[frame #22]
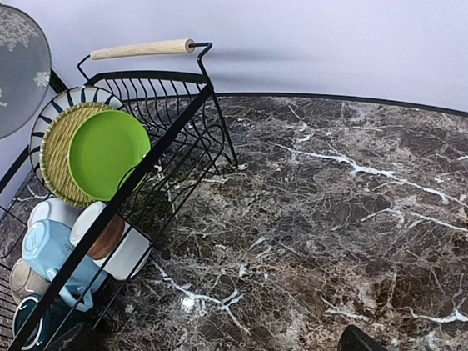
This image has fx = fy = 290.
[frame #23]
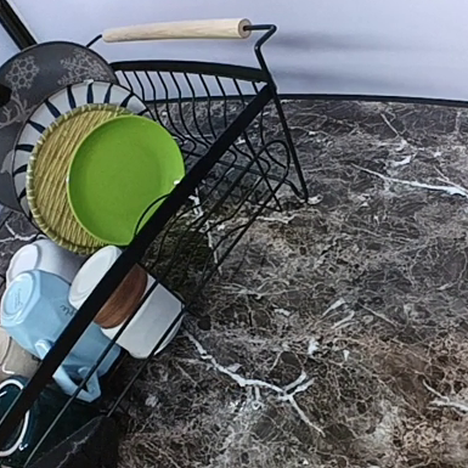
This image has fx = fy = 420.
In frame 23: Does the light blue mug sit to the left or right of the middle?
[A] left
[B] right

[A] left

